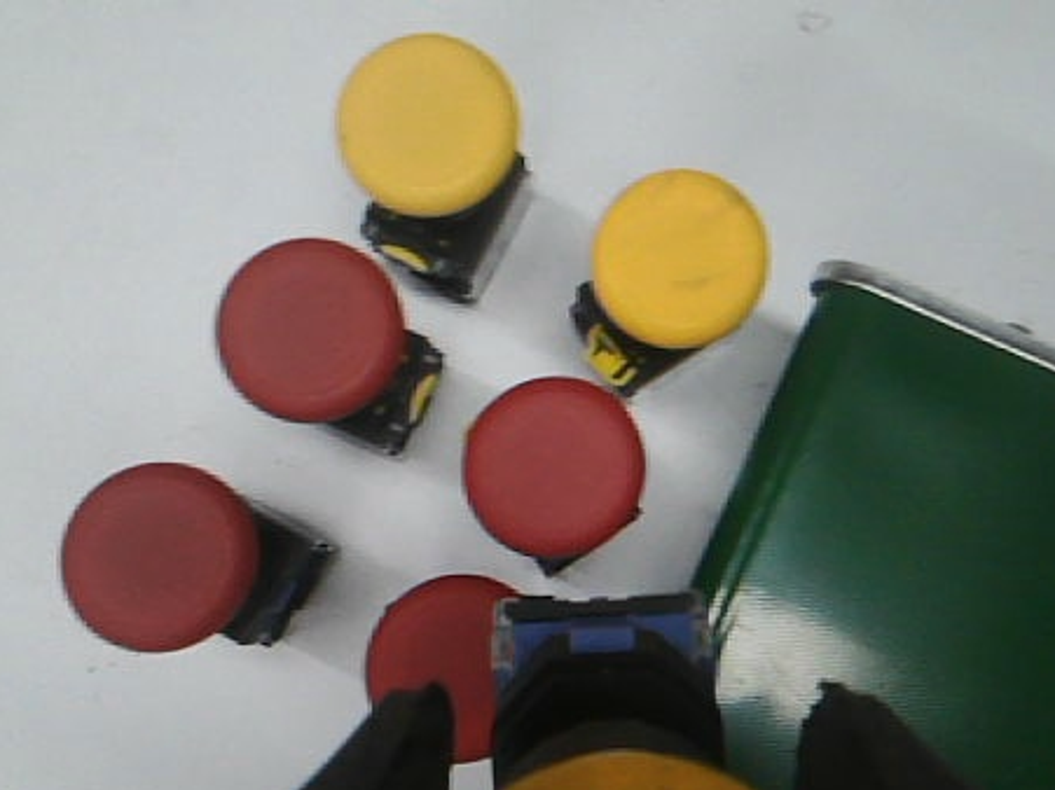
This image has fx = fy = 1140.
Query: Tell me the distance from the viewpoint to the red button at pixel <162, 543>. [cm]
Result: about 23.2 cm
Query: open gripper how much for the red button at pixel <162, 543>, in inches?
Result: about 1.5 in
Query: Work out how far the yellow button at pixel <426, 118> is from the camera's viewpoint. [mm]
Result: about 240 mm
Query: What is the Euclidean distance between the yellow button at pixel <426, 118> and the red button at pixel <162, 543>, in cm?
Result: about 10.3 cm
